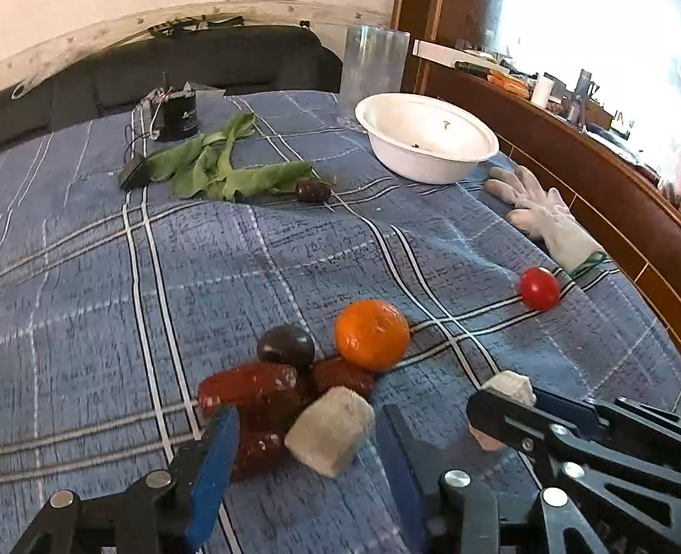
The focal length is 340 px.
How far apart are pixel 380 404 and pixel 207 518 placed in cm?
9.9

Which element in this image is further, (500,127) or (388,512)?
(500,127)

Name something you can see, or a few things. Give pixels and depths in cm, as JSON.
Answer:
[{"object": "red dates", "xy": [253, 399], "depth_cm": 12.4}, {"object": "cherry tomato", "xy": [538, 289], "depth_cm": 20.9}, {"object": "dark plum-like fruit", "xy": [285, 345], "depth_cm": 14.8}]

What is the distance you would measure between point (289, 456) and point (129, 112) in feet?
1.809

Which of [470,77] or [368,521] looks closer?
[368,521]

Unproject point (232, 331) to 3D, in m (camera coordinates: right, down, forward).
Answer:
(-0.054, 0.027, 0.166)

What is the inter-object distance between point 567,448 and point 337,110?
0.477 meters

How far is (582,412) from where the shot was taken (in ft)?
0.381

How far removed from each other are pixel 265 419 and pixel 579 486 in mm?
113

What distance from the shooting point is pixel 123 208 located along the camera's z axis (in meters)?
0.215

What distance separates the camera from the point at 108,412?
0.398 ft

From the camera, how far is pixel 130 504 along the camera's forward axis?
5.4cm

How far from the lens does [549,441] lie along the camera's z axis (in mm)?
90

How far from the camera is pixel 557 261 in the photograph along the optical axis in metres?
0.263

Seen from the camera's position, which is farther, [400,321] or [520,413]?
[400,321]

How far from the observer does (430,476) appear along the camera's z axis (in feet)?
0.245

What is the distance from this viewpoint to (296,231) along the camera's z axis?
0.702ft

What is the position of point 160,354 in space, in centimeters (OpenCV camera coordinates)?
(-8.8, 3.6, 14.8)
